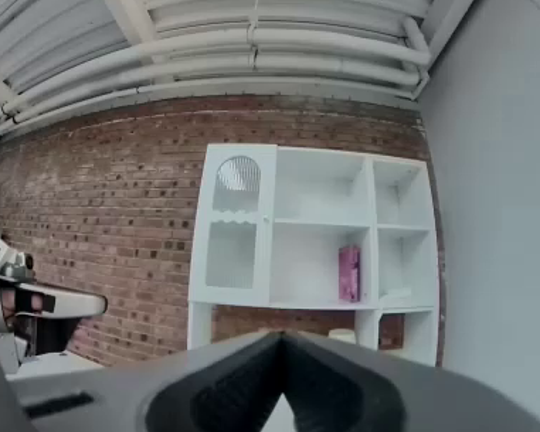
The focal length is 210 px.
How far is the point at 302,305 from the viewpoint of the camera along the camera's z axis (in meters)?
0.722

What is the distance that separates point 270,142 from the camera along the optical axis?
1.242 meters

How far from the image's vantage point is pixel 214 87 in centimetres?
136.1

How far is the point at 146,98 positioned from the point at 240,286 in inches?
61.12

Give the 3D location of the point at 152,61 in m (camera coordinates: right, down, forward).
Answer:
(-0.796, -1.025, 1.188)

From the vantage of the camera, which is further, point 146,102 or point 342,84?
point 146,102

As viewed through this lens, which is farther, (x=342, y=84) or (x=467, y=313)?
(x=342, y=84)

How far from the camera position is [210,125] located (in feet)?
4.282

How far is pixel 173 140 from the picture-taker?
129.4cm

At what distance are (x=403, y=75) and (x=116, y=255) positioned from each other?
6.520 ft

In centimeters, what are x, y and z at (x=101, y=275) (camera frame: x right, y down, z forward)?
(-102.2, 33.9, 110.1)

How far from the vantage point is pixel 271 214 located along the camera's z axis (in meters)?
0.800

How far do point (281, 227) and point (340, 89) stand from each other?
1.094m

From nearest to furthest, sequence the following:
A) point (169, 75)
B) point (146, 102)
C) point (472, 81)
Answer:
point (472, 81)
point (169, 75)
point (146, 102)

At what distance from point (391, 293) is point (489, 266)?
492 millimetres

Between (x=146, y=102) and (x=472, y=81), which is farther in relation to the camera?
(x=146, y=102)

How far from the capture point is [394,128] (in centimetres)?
124.5

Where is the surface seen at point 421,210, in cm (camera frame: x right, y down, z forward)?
(68.3, -3.4, 83.1)

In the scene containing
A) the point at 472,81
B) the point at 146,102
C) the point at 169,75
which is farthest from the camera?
the point at 146,102

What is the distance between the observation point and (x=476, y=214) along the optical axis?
30.57 inches

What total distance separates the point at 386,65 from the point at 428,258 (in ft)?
3.716

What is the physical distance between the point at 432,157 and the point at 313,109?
2.784ft

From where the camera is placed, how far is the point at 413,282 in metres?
0.836
